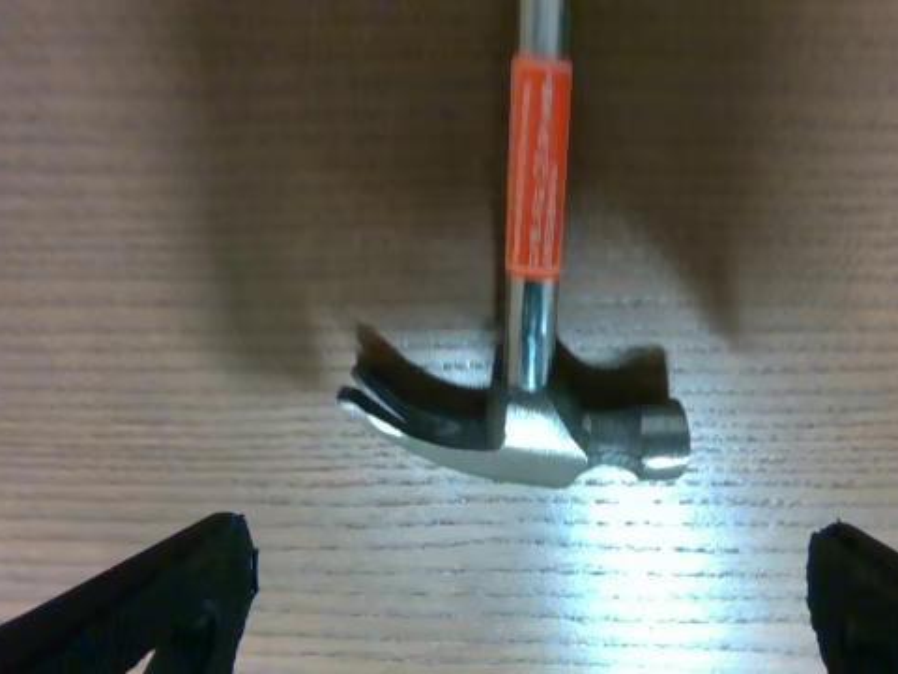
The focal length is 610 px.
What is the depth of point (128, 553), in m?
0.139
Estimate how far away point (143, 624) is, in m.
0.070
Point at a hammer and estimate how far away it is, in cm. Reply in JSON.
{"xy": [526, 431], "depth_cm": 11.3}
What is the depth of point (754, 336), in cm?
12.2
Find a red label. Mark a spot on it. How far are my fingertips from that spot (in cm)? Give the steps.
Where the fingertips would meet: pixel (527, 553), depth ≈ 9.5 cm
Red label: pixel (539, 124), depth ≈ 9.7 cm
Forward = object depth − fingertip depth = 9.7 − 9.5 = 0.2 cm
Right of the fingertips ≈ 0.2 cm
Down from the fingertips ≈ -6.8 cm
Distance = √(forward² + right² + down²) = √(0.2² + 0.2² + (-6.8)²) = 6.8 cm
